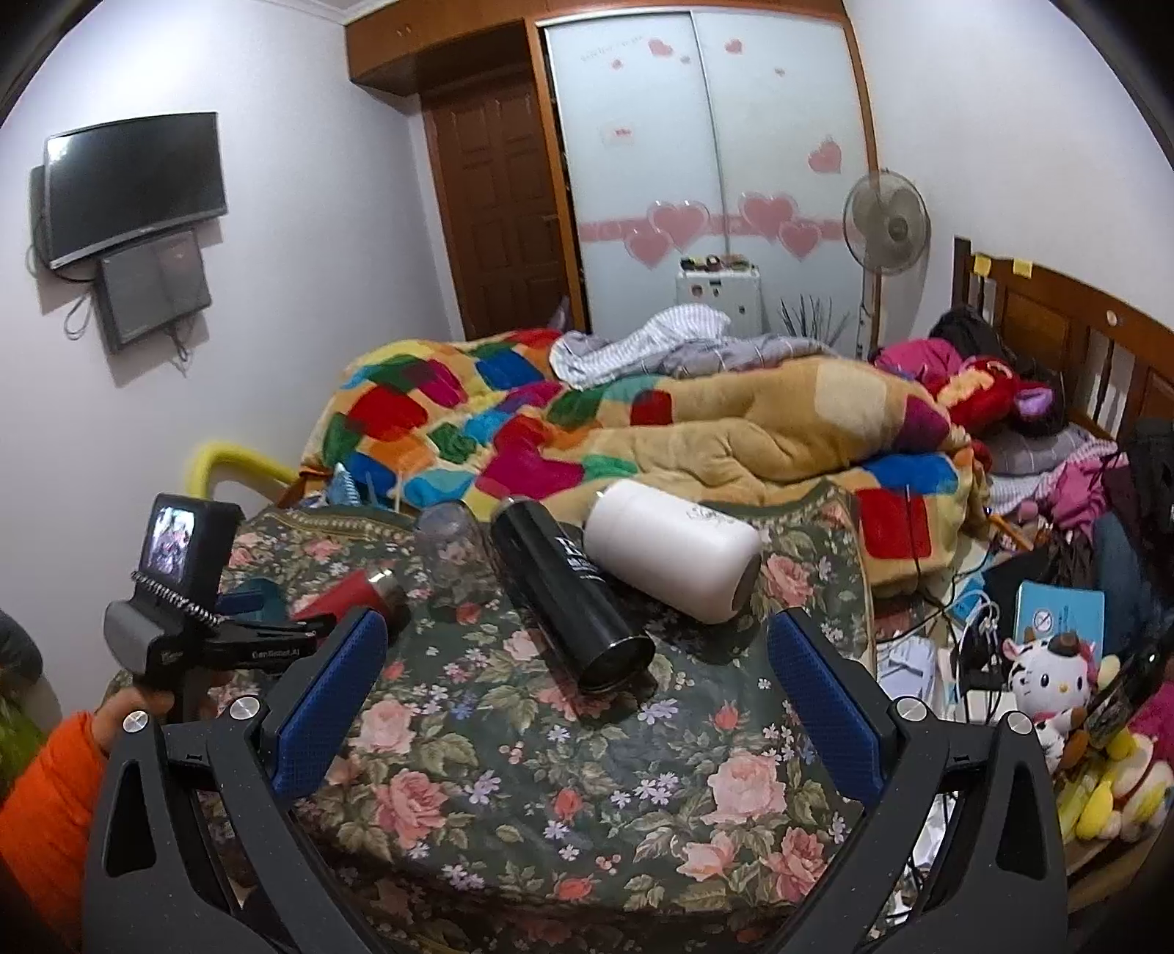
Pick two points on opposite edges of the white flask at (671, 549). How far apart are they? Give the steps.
Physical span ≈ 7.9 cm
Endpoints: (649, 594), (695, 503)
Span in the image = √((695 − 649)² + (594 − 503)²) = 102 px
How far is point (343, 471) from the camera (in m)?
0.780
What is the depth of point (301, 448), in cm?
160.7
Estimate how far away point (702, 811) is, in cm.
22.6
